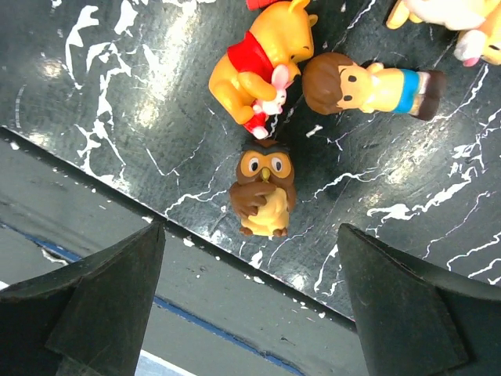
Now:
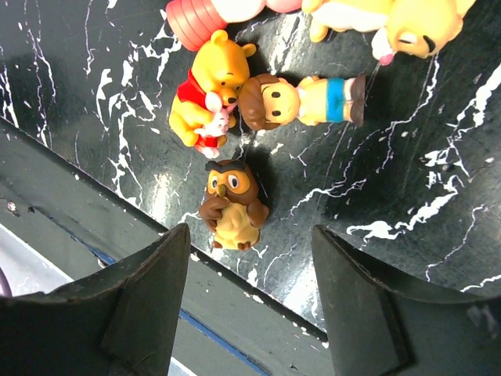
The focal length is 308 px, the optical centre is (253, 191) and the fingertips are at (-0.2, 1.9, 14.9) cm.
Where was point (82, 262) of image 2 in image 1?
[14, 254]
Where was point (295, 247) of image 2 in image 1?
[311, 229]
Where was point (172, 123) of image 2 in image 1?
[219, 94]
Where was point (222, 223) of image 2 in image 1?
[264, 209]
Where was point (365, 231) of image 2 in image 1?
[385, 213]
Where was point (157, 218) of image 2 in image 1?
[143, 199]
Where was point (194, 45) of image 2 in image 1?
[258, 5]
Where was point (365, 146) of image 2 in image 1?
[405, 136]
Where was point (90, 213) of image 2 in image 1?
[33, 193]
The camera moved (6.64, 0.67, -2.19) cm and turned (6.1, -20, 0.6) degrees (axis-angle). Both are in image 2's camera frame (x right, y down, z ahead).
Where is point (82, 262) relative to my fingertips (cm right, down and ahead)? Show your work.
In image 1: (14, 254)
Lens distortion: small
Without the rotation = (14, 254) rotated by (-6.1, 20, -0.6) degrees = (151, 277)
Shift in x = 151 - 82 = 69 px
Pixels from centre = 151 - 253 = -102 px
Depth = (focal length * move right - pixels from centre * move ahead) / shift = (308 * 6.64 - (-102) * (-2.19)) / 69 = (2045.12 - 223.38) / 69 = 1821.74 / 69 = 26.4 cm
Right of the camera: about -14.8 cm
Down from the camera: about 6.2 cm
From the fingertips = (right, down, depth) - fingertips = (-14.8, 6.2, 26.4) - (-0.2, 1.9, 14.9) = (-14.6, 4.3, 11.5) cm
Would the fingertips close on that exact spot? no
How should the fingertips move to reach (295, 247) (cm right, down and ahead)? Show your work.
In image 1: (311, 229)
Lens distortion: small
Without the rotation = (311, 229) rotated by (-6.1, 20, -0.6) degrees = (439, 270)
Shift in x = 439 - 295 = 144 px
Pixels from centre = 439 - 253 = 186 px
Depth = (focal length * move right - pixels from centre * move ahead) / shift = (308 * 6.64 - 186 * (-2.19)) / 144 = (2045.12 - (-407.34)) / 144 = 2452.46 / 144 = 17.0 cm
Right of the camera = (x - centre x) * depth / focal length = (295 - 253) * 17.0 / 308 = 2.3 cm
Down from the camera = (y - centre y) * depth / focal length = (247 - 191) * 17.0 / 308 = 3.1 cm
From the fingertips = (right, down, depth) - fingertips = (2.3, 3.1, 17.0) - (-0.2, 1.9, 14.9) = (2.5, 1.2, 2.1) cm
Would the fingertips close on that exact spot? no
